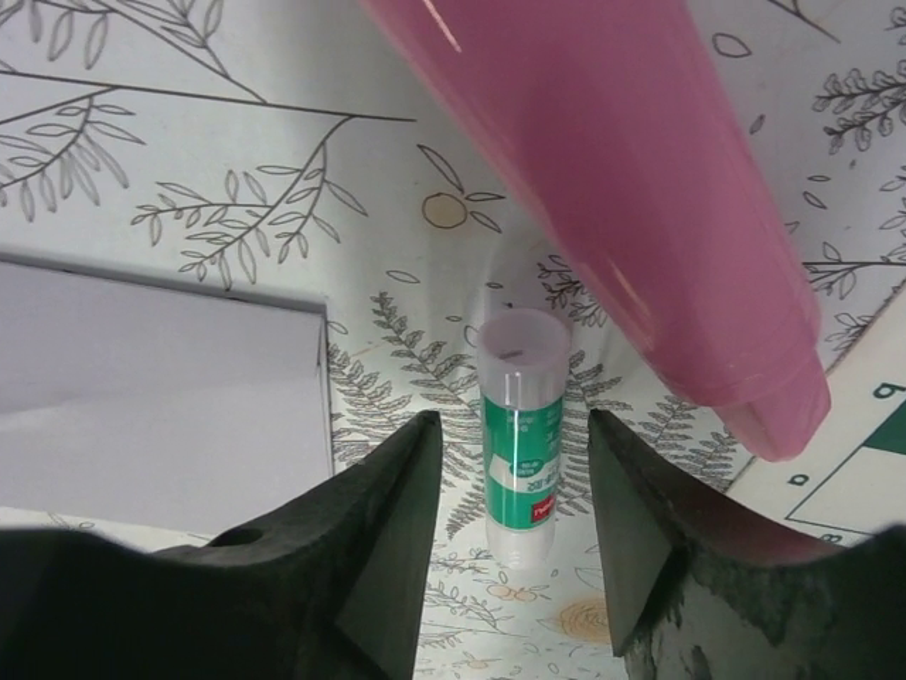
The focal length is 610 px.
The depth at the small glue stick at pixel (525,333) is 12.7 centimetres.
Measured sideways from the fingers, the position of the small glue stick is 0.3 centimetres right.
